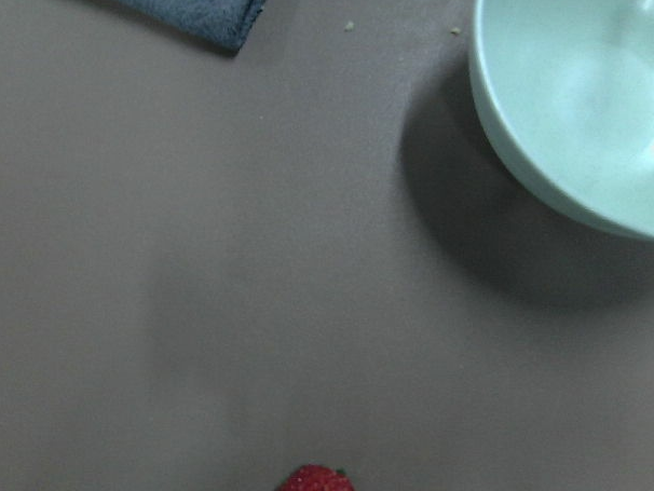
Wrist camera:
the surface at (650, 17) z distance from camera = 8 inches
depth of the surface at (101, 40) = 8 inches
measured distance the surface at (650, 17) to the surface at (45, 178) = 10 inches
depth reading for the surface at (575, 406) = 8 inches
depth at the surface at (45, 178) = 8 inches
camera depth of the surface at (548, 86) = 8 inches
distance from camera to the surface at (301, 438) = 8 inches
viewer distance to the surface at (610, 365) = 8 inches
